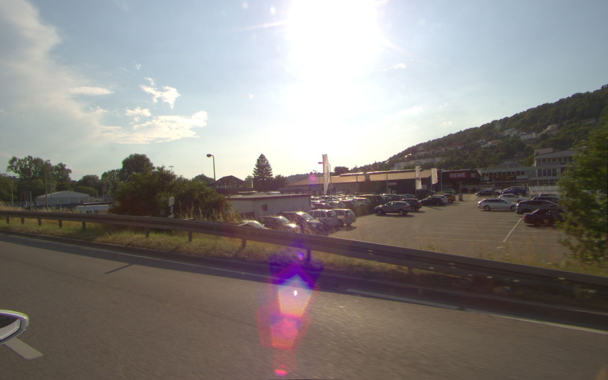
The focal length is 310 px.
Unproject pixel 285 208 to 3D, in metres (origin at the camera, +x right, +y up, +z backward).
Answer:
(-1.72, -1.11, -28.46)

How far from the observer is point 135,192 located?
45.4 feet

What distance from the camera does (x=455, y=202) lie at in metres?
61.8

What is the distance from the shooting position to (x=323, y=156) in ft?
110

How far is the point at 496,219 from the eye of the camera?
30.8m

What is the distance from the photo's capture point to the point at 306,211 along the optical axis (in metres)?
30.9

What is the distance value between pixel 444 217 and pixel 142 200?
2993 cm

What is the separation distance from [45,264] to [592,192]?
1294cm

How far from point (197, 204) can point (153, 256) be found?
7338mm

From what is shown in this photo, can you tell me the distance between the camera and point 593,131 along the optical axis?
6926 mm

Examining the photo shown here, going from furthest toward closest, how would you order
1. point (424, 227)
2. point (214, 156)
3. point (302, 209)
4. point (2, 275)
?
point (302, 209) > point (424, 227) > point (214, 156) > point (2, 275)

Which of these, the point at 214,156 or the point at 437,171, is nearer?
the point at 214,156

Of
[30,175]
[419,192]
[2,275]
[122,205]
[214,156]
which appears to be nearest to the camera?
[2,275]

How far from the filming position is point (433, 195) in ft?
208

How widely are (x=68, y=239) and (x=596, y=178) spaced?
15.2 metres

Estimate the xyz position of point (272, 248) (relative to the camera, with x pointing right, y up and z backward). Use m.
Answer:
(-0.79, -1.27, -7.76)

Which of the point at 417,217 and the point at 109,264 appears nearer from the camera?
the point at 109,264

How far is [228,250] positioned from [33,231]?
1028cm

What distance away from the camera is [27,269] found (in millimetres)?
6459

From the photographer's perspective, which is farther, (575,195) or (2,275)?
(575,195)

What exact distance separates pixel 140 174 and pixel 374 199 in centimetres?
3241

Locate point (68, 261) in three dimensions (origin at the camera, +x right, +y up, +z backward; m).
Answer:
(-5.50, -1.48, -7.24)

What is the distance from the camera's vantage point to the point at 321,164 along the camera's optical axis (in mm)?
35485
